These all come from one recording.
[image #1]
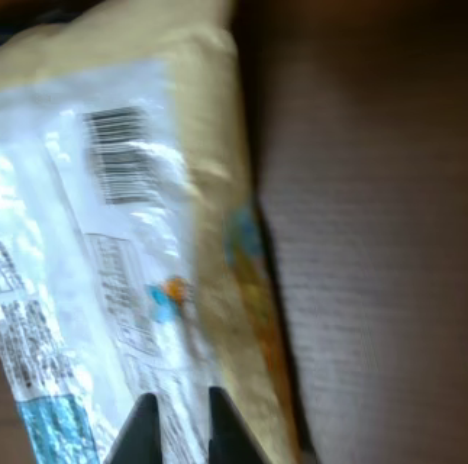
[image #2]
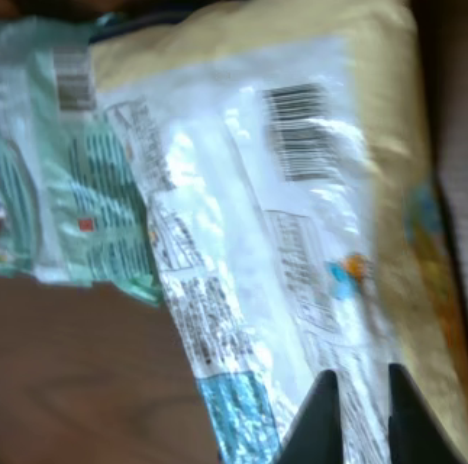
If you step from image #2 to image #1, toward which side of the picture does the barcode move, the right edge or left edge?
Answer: left edge
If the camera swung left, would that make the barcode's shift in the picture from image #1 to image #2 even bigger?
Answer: yes
